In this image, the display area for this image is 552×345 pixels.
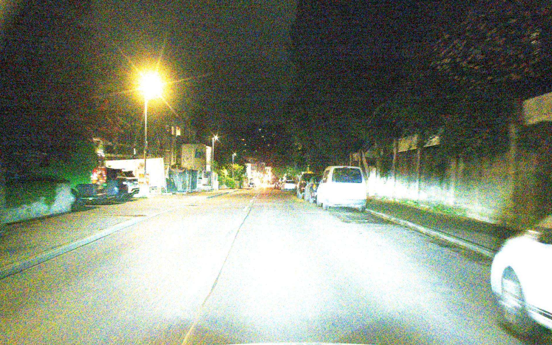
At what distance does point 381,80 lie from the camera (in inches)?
965

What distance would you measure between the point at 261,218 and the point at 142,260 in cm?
703

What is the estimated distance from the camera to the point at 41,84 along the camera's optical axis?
41.8ft

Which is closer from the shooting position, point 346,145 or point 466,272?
point 466,272

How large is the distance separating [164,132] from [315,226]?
141 ft

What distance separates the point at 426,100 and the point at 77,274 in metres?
13.8

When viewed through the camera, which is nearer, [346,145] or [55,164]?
[55,164]

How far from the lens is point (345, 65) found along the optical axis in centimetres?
2227

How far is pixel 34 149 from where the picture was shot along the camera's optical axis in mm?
14636

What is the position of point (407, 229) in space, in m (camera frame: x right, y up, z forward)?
(3.48, -1.45, 12.39)

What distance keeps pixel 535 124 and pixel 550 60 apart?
340 cm

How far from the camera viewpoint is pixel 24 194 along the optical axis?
1270 centimetres

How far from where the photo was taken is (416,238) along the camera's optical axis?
10787 millimetres

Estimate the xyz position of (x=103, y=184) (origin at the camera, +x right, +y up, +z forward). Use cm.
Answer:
(-703, -46, 1919)

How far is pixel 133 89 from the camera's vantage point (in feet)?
126

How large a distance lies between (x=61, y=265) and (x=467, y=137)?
1053cm

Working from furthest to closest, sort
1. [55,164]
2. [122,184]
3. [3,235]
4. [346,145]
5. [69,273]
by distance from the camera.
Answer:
[346,145], [122,184], [55,164], [3,235], [69,273]

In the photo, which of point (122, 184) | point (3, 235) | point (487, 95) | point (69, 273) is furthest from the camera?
point (122, 184)

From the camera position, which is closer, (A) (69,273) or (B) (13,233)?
(A) (69,273)

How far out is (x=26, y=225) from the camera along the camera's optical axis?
11.1m

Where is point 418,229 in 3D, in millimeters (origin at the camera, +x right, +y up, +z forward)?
(3866, -1480, 12703)

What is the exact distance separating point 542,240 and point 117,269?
5.89m

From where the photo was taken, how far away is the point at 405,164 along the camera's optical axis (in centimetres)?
2230
